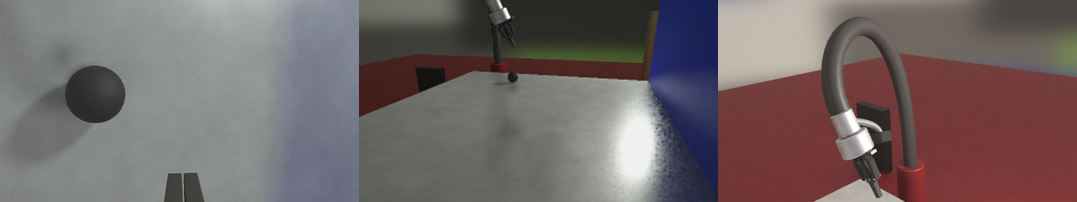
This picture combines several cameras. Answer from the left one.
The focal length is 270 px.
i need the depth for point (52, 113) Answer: 0.219 m
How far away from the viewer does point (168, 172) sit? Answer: 0.268 m
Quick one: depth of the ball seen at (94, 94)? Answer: 0.187 m
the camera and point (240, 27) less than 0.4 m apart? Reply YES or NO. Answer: YES
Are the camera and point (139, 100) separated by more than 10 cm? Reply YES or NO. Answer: YES
